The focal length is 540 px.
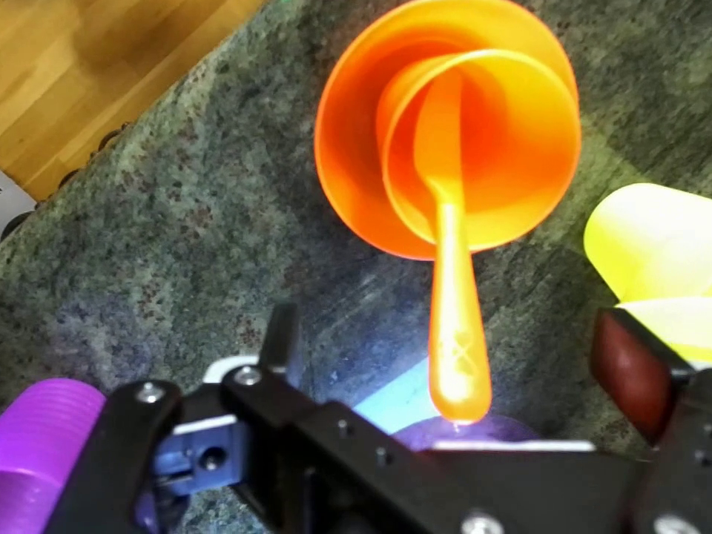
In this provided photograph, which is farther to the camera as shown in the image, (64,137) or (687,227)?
(64,137)

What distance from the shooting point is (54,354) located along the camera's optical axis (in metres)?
0.32

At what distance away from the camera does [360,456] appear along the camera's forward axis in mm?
84

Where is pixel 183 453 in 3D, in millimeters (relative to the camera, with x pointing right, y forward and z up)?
(-35, 109, -38)

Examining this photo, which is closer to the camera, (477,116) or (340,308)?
(477,116)

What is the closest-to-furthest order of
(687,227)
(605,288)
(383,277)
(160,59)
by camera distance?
1. (687,227)
2. (383,277)
3. (605,288)
4. (160,59)

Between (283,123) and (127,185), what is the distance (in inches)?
3.49

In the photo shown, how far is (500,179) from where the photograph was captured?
269 mm

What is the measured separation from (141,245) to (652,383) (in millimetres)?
256

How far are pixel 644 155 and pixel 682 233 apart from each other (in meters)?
0.10

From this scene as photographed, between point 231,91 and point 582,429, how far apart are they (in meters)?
0.33

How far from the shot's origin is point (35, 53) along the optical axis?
1054 mm

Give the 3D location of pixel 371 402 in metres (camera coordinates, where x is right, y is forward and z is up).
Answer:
(0.010, 0.369, -0.092)

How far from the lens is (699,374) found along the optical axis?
0.397 feet

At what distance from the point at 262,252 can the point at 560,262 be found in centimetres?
18.0

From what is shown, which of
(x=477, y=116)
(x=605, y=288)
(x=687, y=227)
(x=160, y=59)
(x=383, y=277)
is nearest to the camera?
(x=687, y=227)

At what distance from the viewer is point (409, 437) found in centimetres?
38.7

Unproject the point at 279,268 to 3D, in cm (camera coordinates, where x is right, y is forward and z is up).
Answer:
(-4.4, 31.6, -0.1)

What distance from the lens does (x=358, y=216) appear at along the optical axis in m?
0.27

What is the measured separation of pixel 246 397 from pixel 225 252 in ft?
0.69

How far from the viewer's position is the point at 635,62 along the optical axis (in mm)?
287

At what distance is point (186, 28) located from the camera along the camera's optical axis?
3.500 feet

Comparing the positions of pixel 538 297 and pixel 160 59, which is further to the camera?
pixel 160 59
